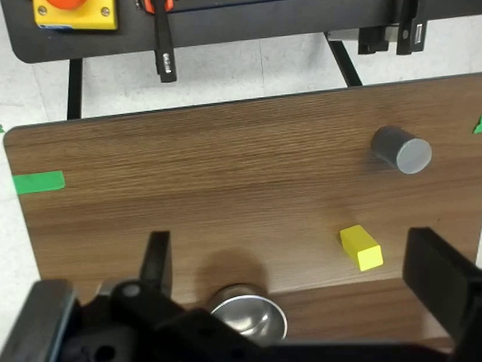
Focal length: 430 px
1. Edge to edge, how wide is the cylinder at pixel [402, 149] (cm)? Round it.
Approximately 4 centimeters
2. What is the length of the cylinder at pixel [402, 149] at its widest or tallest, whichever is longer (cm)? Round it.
Approximately 7 centimeters
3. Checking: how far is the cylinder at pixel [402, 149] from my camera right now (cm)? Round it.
Approximately 52 centimeters
